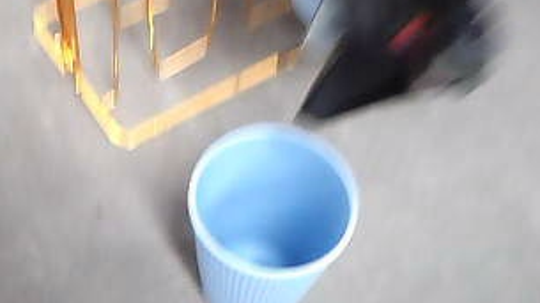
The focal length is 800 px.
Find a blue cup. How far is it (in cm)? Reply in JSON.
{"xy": [273, 195], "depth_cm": 46.0}
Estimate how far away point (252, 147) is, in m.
0.424
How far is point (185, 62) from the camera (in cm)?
57.6
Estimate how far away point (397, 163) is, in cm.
53.9
